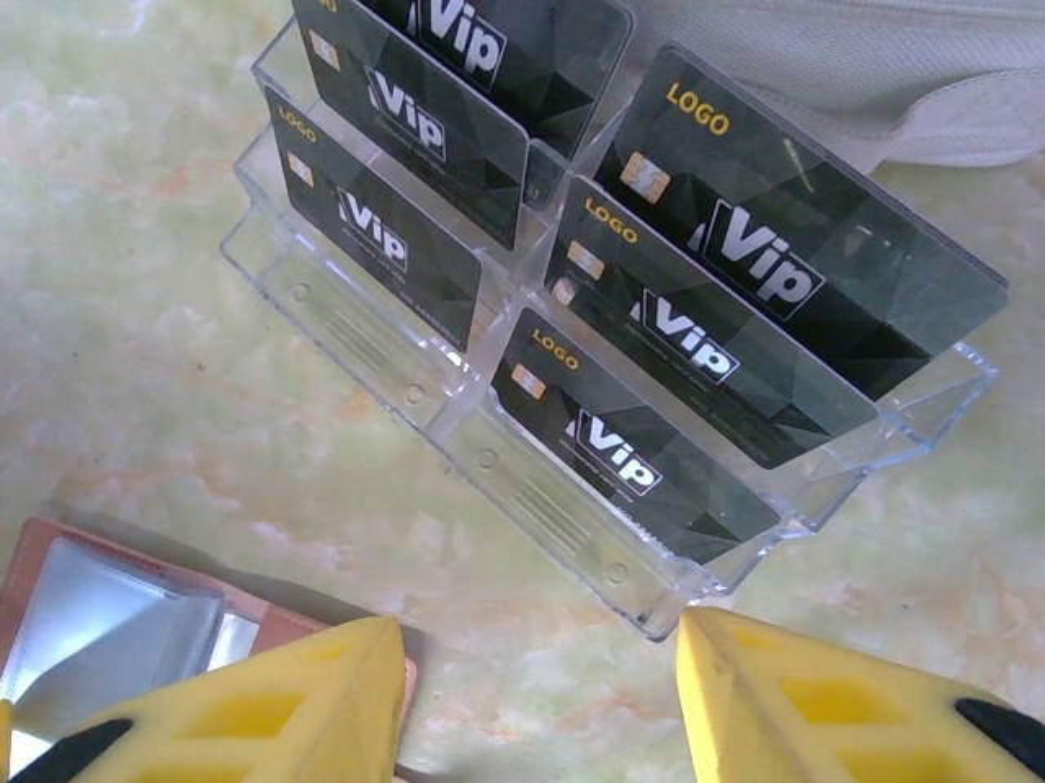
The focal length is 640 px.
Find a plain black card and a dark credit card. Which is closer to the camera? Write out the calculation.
Plain black card: pixel (640, 292), depth ~ 15.9 cm
Dark credit card: pixel (593, 423), depth ~ 18.1 cm
Comparison: 15.9 < 18.1
Closer: plain black card
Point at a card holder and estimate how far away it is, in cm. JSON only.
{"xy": [510, 400], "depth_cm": 20.0}
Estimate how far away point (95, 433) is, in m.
0.25
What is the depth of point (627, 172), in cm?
15.2
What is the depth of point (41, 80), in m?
0.27
